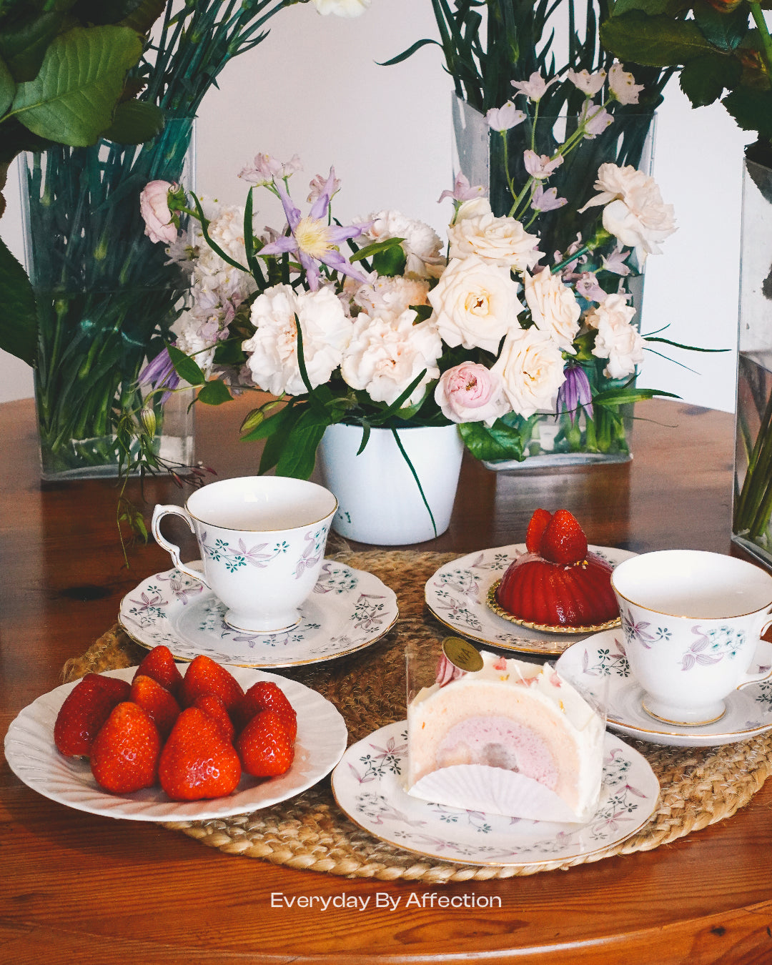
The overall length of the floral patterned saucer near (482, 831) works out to 15.2 centimetres.
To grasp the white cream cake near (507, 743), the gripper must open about 9.8 centimetres.
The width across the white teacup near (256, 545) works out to 9.1 centimetres.
